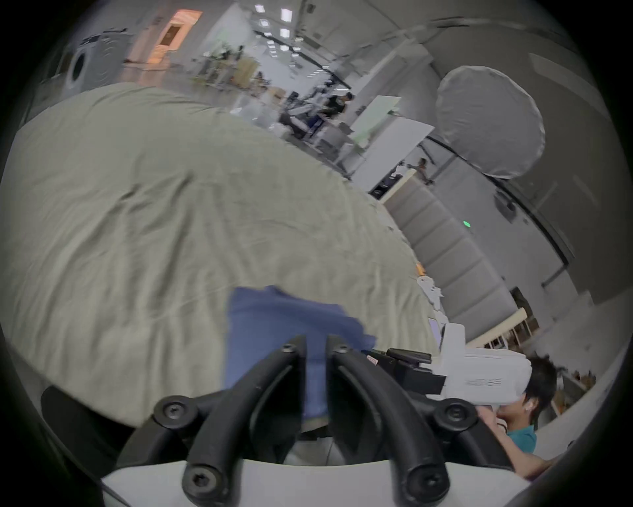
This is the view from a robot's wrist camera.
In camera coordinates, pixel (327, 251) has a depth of 44.7cm.
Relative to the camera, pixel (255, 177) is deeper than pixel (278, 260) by 12.8cm.
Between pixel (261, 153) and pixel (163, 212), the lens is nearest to pixel (163, 212).
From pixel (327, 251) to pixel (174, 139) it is 49.9cm.
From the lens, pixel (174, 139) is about 32.8cm away.
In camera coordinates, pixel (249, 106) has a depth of 333.7cm.
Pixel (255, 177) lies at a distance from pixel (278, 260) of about 26.6cm.
